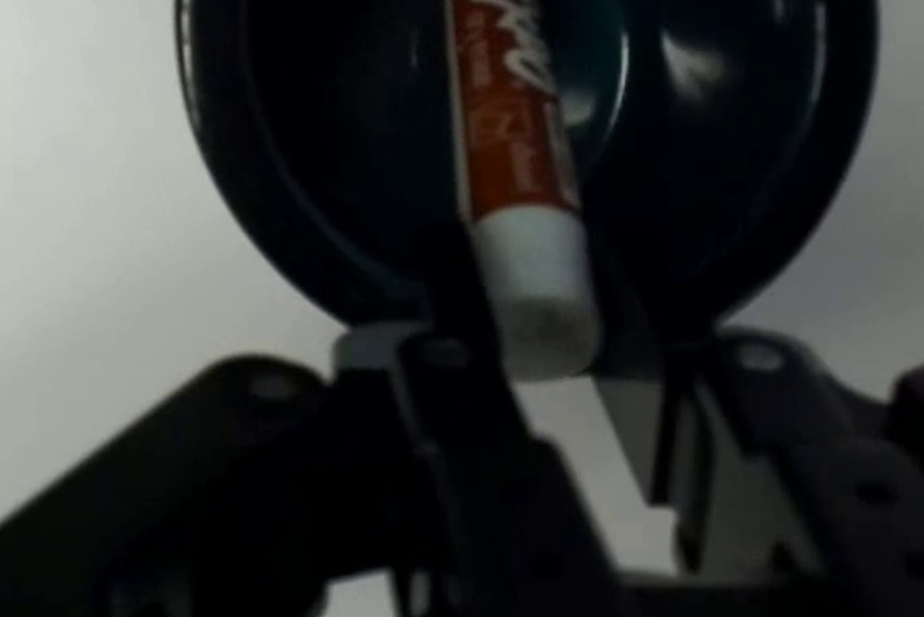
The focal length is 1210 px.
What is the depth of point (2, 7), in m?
0.260
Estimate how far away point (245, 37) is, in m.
0.164
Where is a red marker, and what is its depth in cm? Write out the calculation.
Position in the image: (500, 71)
Edge pixels: (454, 141), (563, 122)
Size in pixels = √((563 − 454)² + (141 − 122)²) = 111 px
Real size ≈ 1.5 cm
Depth = focal length × real size ÷ size in pixels = 1210 × 1.5 ÷ 111 = 16.4 cm
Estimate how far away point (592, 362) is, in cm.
16.2
